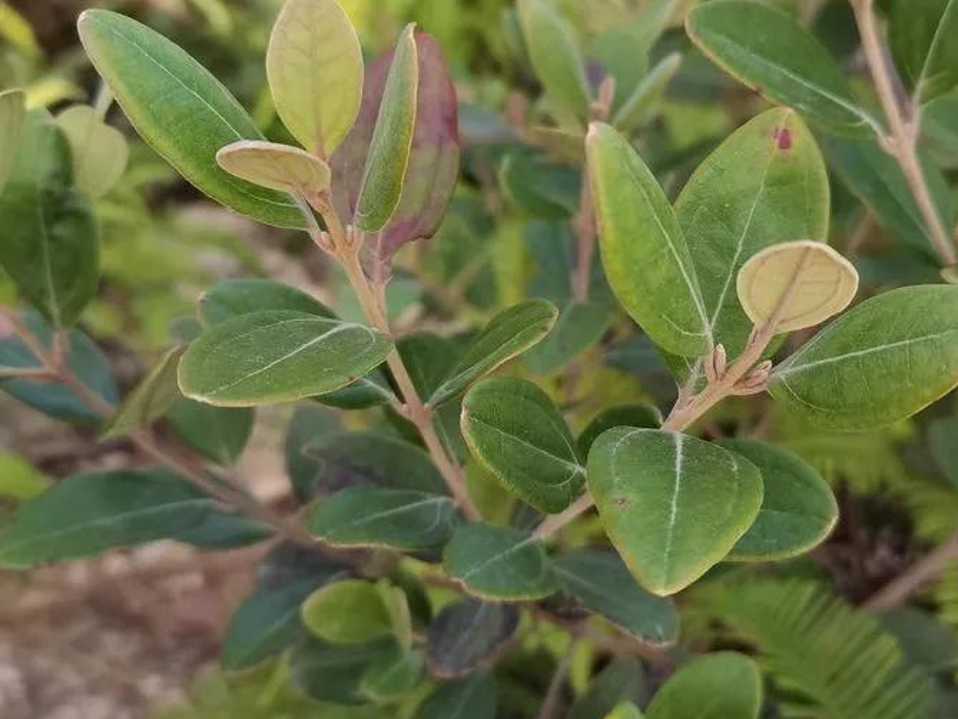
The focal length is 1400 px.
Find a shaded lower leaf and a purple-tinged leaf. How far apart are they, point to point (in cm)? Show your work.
Shaded lower leaf: at (784, 506), depth ≈ 26.4 cm
Purple-tinged leaf: at (421, 159), depth ≈ 27.7 cm
Gap in the image plane ≈ 9.6 cm
Depth gap = 27.7 - 26.4 = 1.3 cm
Distance = sqrt(gap in the image plane^2 + depth gap^2) = sqrt(9.6^2 + 1.3^2) = 9.7 cm
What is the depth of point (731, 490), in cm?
23.1
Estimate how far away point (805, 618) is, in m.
0.41
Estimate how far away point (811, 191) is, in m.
0.26
